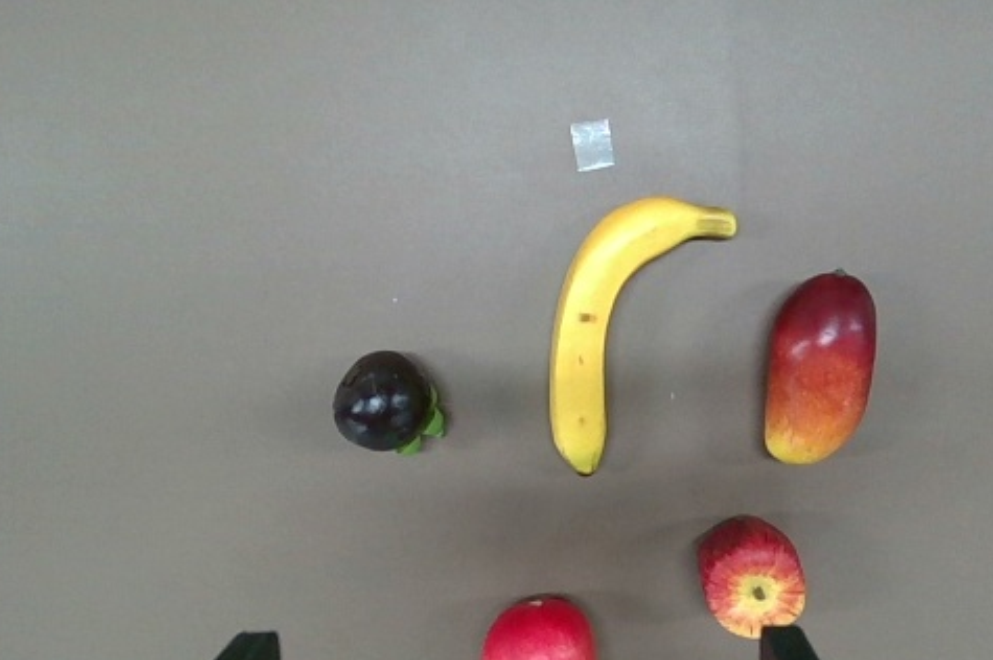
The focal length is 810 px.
(1) From the camera's perspective, is 'to the right of the long yellow banana at (x=592, y=320)' a wrong description of where the apple at (x=751, y=573) is?
Solution: No.
(2) Horizontally in the camera view, the space between the long yellow banana at (x=592, y=320) and the apple at (x=751, y=573) lies on which side of the apple at (x=751, y=573), left or right?
Solution: Left.
(3) Counting pixel rows from the top of the image, which of the apple at (x=751, y=573) or the long yellow banana at (x=592, y=320) has the higher row index?
Solution: The apple.
